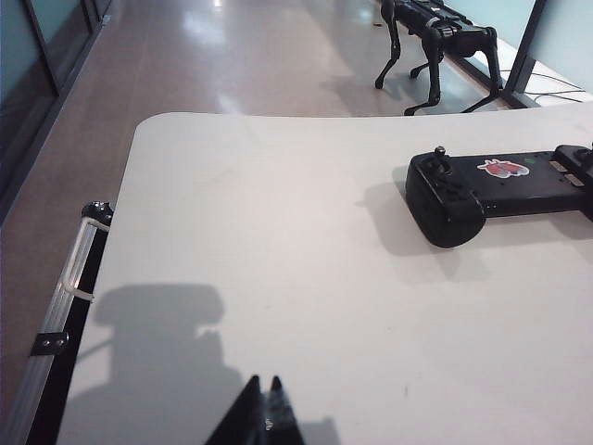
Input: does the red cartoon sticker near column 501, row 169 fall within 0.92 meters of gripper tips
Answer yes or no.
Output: Yes
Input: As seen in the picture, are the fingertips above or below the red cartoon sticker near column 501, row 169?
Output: Below
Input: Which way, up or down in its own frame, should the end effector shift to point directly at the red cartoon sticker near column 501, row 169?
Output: Down
